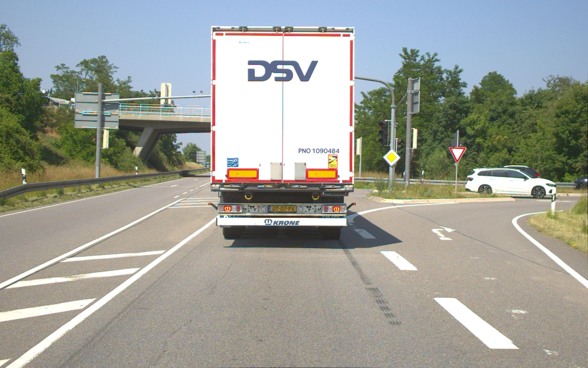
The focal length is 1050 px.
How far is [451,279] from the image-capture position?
14.2 metres

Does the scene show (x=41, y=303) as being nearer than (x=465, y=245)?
Yes

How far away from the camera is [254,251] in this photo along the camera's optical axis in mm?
18140

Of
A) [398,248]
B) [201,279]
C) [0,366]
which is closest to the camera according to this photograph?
[0,366]

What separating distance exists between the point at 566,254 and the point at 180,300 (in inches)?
382

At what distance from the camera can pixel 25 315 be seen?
410 inches

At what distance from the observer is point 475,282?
13839 mm

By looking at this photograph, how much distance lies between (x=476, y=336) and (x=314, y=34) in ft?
32.3

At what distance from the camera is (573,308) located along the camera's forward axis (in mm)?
11518

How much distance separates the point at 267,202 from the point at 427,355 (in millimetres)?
12129

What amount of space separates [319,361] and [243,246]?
1104cm

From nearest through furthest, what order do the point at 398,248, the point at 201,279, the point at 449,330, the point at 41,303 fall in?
the point at 449,330, the point at 41,303, the point at 201,279, the point at 398,248

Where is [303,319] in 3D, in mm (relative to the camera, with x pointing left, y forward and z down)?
(-113, 10339, 1359)

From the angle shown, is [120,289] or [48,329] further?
[120,289]

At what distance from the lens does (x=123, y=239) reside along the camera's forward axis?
20.8 m

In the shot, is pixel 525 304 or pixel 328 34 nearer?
pixel 525 304

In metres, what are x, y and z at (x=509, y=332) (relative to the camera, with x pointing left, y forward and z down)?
(-2.03, 9.80, 1.41)

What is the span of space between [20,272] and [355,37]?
7393 mm

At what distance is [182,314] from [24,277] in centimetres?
395

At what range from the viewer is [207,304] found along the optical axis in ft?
37.1

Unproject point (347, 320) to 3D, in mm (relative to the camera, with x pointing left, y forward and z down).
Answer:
(-541, 10332, 1365)

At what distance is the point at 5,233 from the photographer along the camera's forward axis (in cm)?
2251

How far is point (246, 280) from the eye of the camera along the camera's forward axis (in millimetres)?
13767
